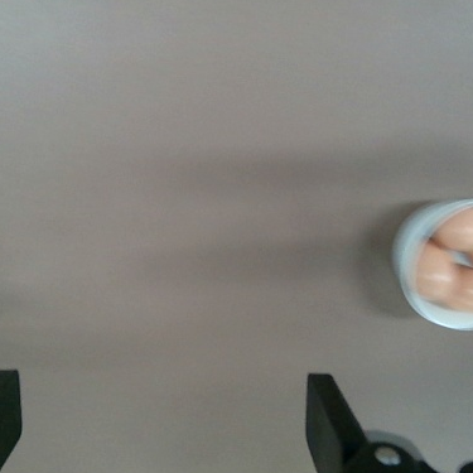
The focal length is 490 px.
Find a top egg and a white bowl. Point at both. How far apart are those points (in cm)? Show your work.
Top egg: pixel (464, 232), depth ~ 40.2 cm
White bowl: pixel (421, 223), depth ~ 41.6 cm
Difference across the image ~ 3.0 cm
Depth difference = 41.6 - 40.2 = 1.4 cm
Straight-line distance = sqrt(difference across the image**2 + depth difference**2) = sqrt(3.0**2 + 1.4**2) = 3.3 cm
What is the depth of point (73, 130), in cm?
40.9
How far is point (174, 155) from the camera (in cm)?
42.1
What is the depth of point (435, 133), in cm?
43.4
